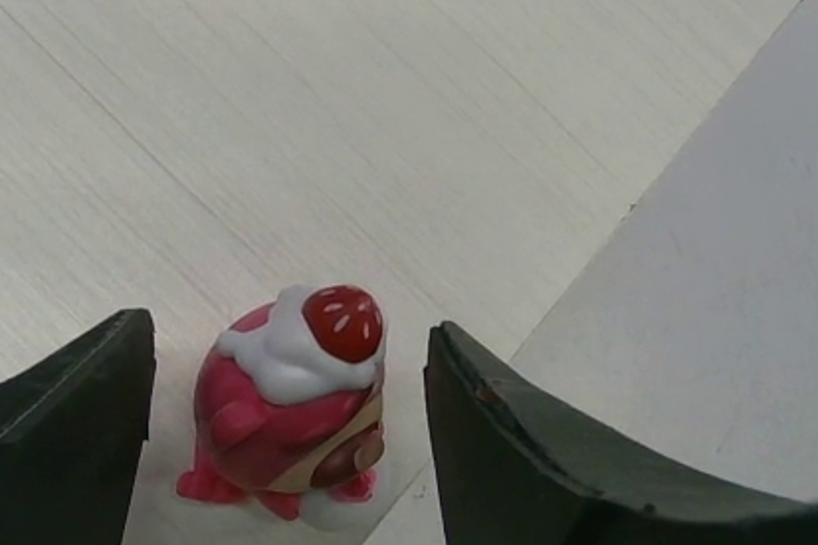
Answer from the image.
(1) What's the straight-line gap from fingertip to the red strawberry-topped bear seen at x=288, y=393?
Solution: 2.3 cm.
